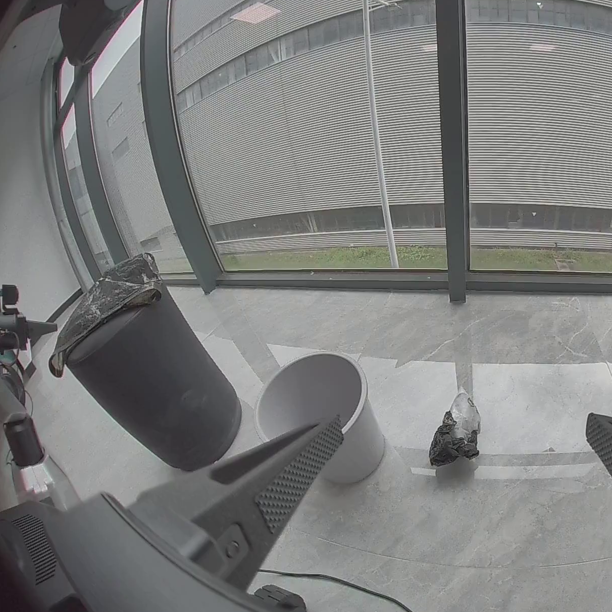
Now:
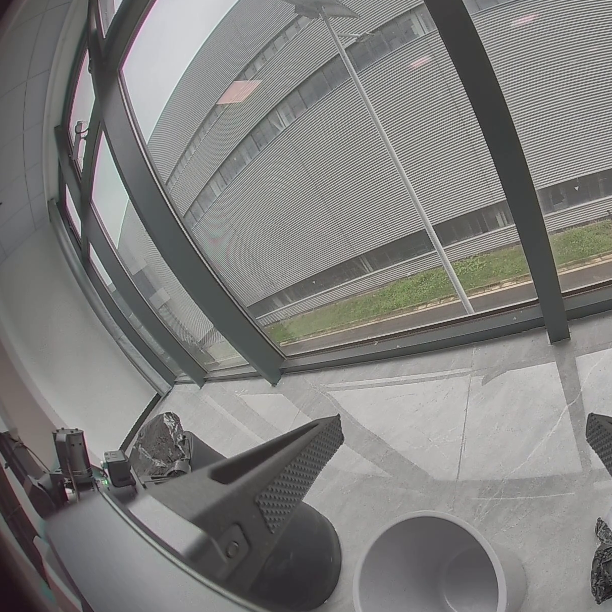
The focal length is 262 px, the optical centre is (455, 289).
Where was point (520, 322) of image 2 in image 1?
[431, 281]
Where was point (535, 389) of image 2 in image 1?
[428, 326]
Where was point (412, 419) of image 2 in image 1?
[327, 332]
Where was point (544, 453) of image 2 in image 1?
[420, 366]
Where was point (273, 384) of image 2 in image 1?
[206, 292]
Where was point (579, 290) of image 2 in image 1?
[485, 271]
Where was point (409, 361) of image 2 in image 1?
[335, 293]
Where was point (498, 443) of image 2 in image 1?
[389, 356]
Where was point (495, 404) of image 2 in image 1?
[394, 331]
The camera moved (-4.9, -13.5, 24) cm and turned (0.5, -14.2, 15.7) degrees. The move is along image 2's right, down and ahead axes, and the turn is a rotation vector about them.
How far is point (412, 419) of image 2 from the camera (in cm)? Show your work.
Same point in image 1: (327, 332)
Lens distortion: too large to triangulate
Depth by eye ≈ 73.4 cm
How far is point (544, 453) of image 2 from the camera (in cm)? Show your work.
Same point in image 1: (420, 366)
Lens distortion: too large to triangulate
Depth by eye ≈ 51.1 cm
